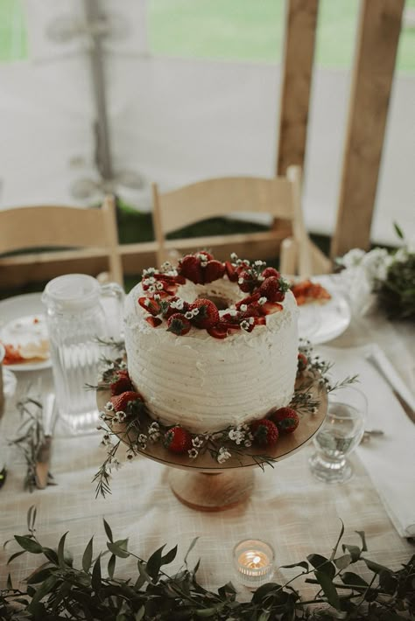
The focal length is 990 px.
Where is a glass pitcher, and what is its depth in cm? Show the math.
Pixel: (77, 344)
Opposite edges: (75, 433), (80, 274)
Size in pixels = √((80 − 75)² + (433 − 274)²) = 159 px
Real size ≈ 22.4 cm
Distance from the camera = focal length × real size ÷ size in pixels = 990 × 22.4 ÷ 159 = 139.5 cm
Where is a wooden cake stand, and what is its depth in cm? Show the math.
Pixel: (228, 474)
Opposite edges: (120, 439), (316, 432)
Size in pixels = √((316 − 120)² + (439 − 432)²) = 196 px
Real size ≈ 25.5 cm
Distance from the camera = focal length × real size ÷ size in pixels = 990 × 25.5 ÷ 196 = 128.8 cm
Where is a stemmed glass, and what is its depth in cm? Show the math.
Pixel: (339, 436)
Opposite edges: (325, 482), (354, 387)
Size in pixels = √((354 − 325)² + (482 − 387)²) = 99 px
Real size ≈ 13.3 cm
Distance from the camera = focal length × real size ÷ size in pixels = 990 × 13.3 ÷ 99 = 133.0 cm
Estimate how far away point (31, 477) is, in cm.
131.7
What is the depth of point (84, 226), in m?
1.817
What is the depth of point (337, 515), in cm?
127.4
